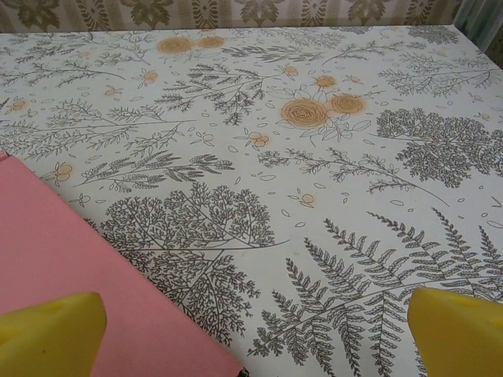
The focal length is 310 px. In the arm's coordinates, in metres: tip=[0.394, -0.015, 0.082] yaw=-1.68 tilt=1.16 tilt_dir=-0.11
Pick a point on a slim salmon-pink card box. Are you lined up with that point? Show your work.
Slim salmon-pink card box: pixel (55, 257)
Spot straight below the gripper: (257, 359)
Gap right in the image ≈ -0.097 m
Gap up in the image ≈ 0.039 m
Image right, in the arm's axes = (cos(yaw), sin(yaw)) = (cos(-1.68), sin(-1.68)) = (-0.109, -0.994)
Image up, in the arm's axes = (-sin(yaw), cos(yaw)) = (0.994, -0.109)
Move = gap right * image right + gap up * image up = -0.097 * (-0.109, -0.994) + 0.039 * (0.994, -0.109) = (0.049, 0.092) m
New position = tip + move = (0.394, -0.015) + (0.049, 0.092) = (0.443, 0.077) m
Distance to move = sqrt(0.049^2 + 0.092^2) = 0.104 m
Lined up (within 0.02 m)? 0.104 >= 0.02, so no
